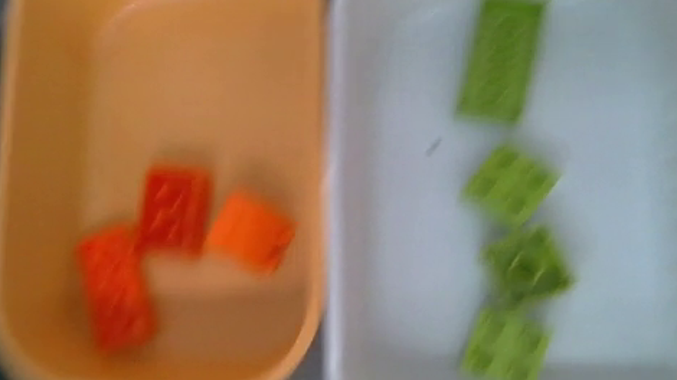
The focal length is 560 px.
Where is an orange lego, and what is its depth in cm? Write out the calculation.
Pixel: (251, 231)
Edges: (218, 217), (286, 248)
Size in pixels = √((286 - 218)² + (248 - 217)²) = 75 px
True size ≈ 4.0 cm
Distance from the camera = focal length × true size / size in pixels = 560 × 4.0 / 75 = 29.9 cm
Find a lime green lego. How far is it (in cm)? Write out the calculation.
Pixel: (504, 46)
Edges: (472, 51), (533, 65)
Size in pixels = √((533 - 472)² + (65 - 51)²) = 63 px
True size ≈ 3.0 cm
Distance from the camera = focal length × true size / size in pixels = 560 × 3.0 / 63 = 26.7 cm
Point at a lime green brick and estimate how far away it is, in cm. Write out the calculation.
Pixel: (529, 269)
Edges: (493, 282), (561, 250)
Size in pixels = √((561 - 493)² + (282 - 250)²) = 75 px
True size ≈ 3.2 cm
Distance from the camera = focal length × true size / size in pixels = 560 × 3.2 / 75 = 23.9 cm
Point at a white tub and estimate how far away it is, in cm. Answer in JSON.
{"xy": [628, 111], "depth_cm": 26.7}
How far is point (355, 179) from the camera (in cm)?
29.1
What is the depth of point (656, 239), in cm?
25.6
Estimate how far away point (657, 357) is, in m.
0.252
